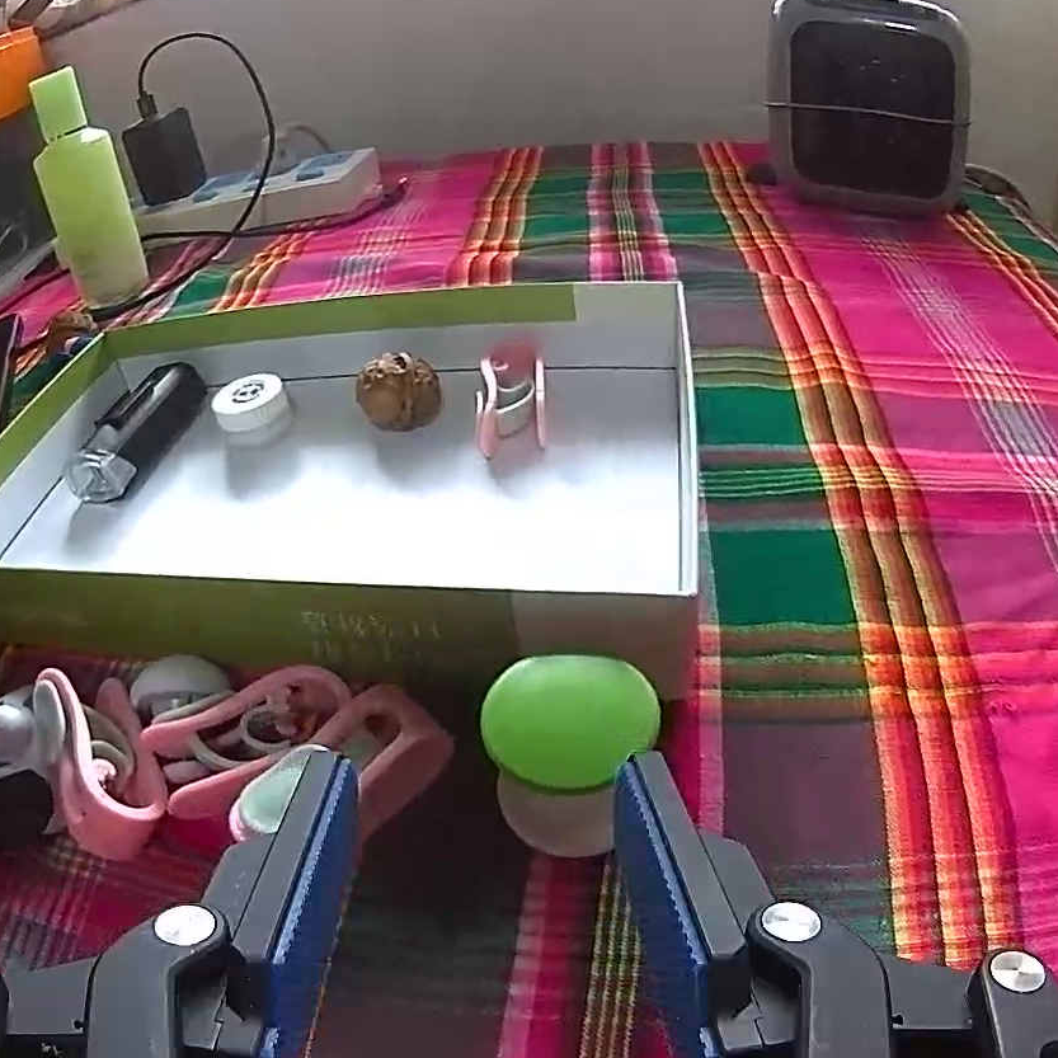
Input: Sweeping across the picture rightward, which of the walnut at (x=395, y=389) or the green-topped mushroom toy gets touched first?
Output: the walnut
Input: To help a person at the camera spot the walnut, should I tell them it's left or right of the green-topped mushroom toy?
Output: left
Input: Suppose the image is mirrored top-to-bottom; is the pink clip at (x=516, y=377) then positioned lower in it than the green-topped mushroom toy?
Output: yes
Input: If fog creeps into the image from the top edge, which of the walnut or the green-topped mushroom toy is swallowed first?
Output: the walnut
